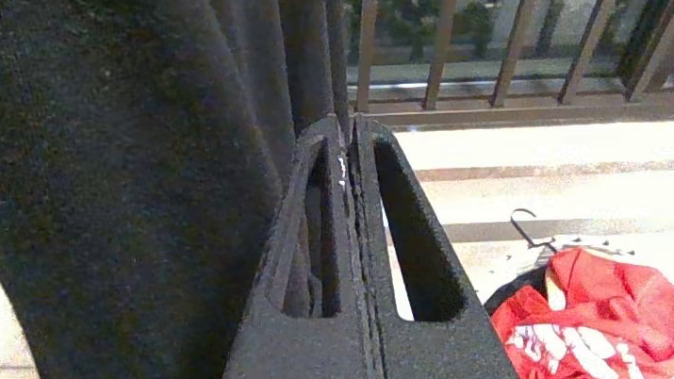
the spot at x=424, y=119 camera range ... 1.145 m
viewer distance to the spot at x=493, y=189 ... 1.231 m
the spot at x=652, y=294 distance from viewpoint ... 0.860 m
